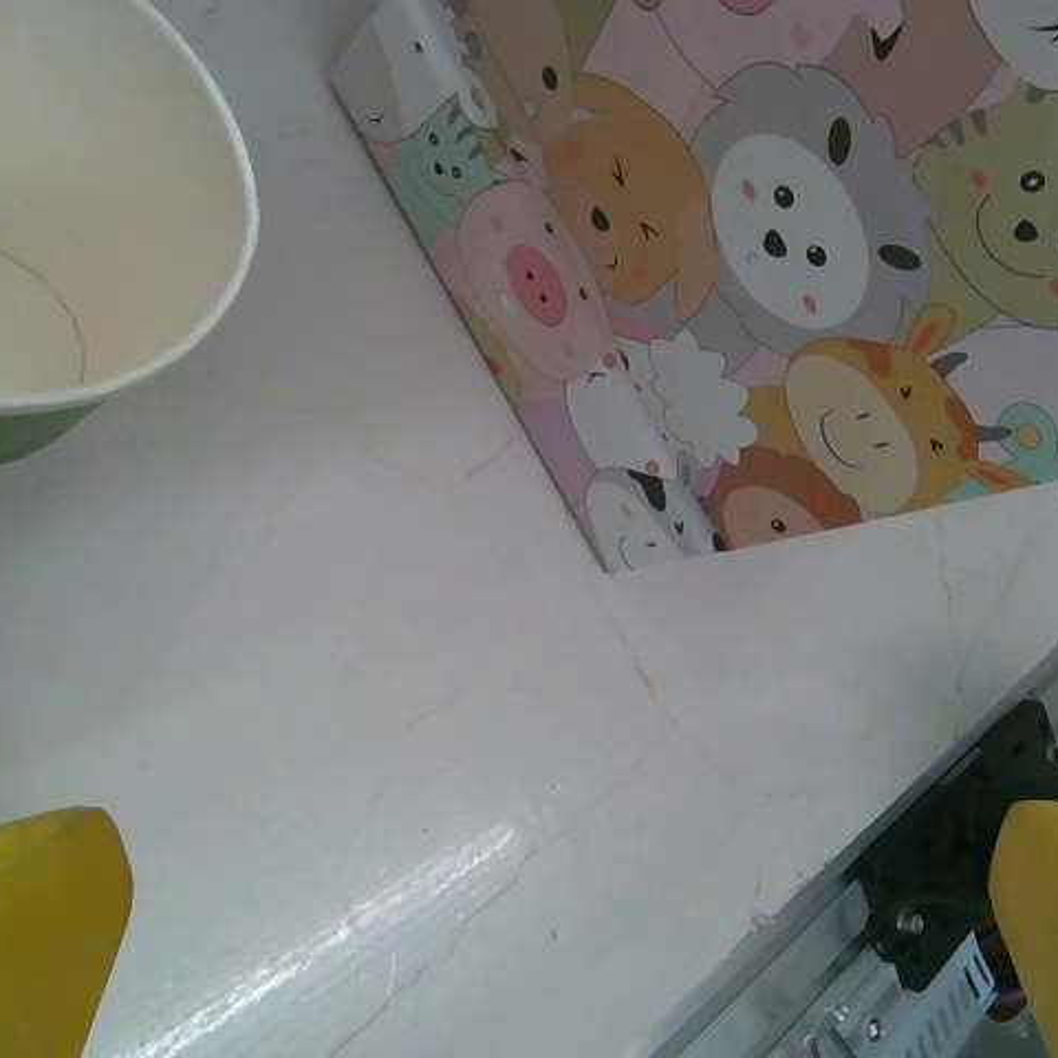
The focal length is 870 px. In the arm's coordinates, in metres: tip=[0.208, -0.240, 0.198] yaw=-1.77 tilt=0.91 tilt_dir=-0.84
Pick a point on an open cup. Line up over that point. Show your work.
Open cup: pixel (14, 243)
Going straight down, the gripper lands at: (152, 787)
Gap right in the image ≈ -0.050 m
Gap up in the image ≈ 0.139 m
Image right, in the arm's axes = (cos(yaw), sin(yaw)) = (cos(-1.77), sin(-1.77)) = (-0.198, -0.980)
Image up, in the arm's axes = (-sin(yaw), cos(yaw)) = (0.980, -0.198)
Move = gap right × image right + gap up × image up = -0.050 × (-0.198, -0.980) + 0.139 × (0.980, -0.198) = (0.146, 0.021) m
New position = tip + move = (0.208, -0.240) + (0.146, 0.021) = (0.354, -0.219) m
Length of the move = √(0.146² + 0.021²) = 0.148 m
Lined up before moving (within 0.02 m)? 0.148 ≥ 0.02, so no
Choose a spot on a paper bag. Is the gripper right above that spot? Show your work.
Paper bag: pixel (829, 265)
Going straight down, the gripper lands at: (152, 787)
Gap right in the image ≈ 0.115 m
Gap up in the image ≈ 0.126 m
Image right, in the arm's axes = (cos(yaw), sin(yaw)) = (cos(-1.77), sin(-1.77)) = (-0.198, -0.980)
Image up, in the arm's axes = (-sin(yaw), cos(yaw)) = (0.980, -0.198)
Move = gap right × image right + gap up × image up = 0.115 × (-0.198, -0.980) + 0.126 × (0.980, -0.198) = (0.101, -0.138) m
New position = tip + move = (0.208, -0.240) + (0.101, -0.138) = (0.309, -0.378) m
Length of the move = √(0.101² + (-0.138)²) = 0.171 m
Lined up (within 0.02 m)? 0.171 ≥ 0.02, so no
